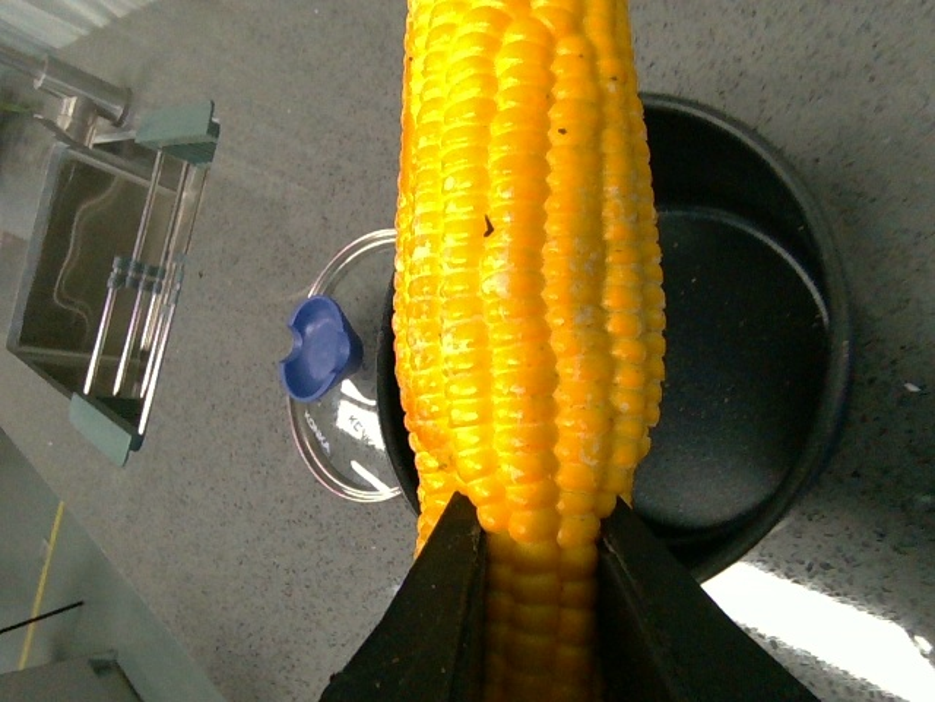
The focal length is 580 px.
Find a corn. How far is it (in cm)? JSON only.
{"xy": [531, 321], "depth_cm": 8.3}
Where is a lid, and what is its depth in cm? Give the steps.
Position in the image: (336, 427)
Opposite edges: (336, 254), (341, 495)
Apparent span = √((341 - 336)² + (495 - 254)²) = 241 px
Real span ≈ 16.1 cm
Distance = focal length · real span / apparent span = 580 · 16.1 / 241 = 38.7 cm
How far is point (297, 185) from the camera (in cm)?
45.9
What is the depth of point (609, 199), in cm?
8.8
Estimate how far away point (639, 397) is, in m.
0.086
